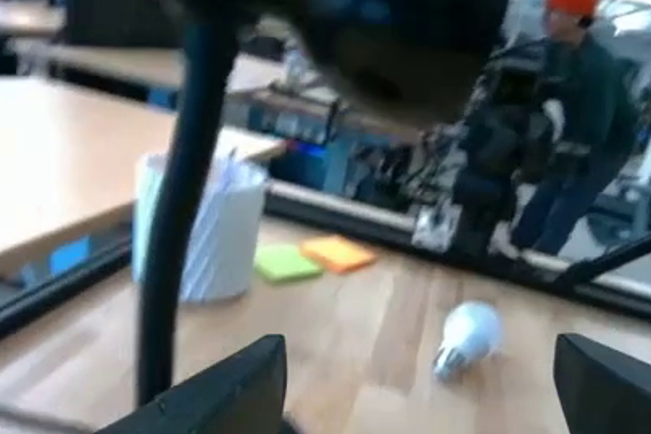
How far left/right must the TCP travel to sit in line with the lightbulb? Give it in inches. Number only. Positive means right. +3.0
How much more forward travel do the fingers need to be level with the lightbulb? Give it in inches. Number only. 14.0
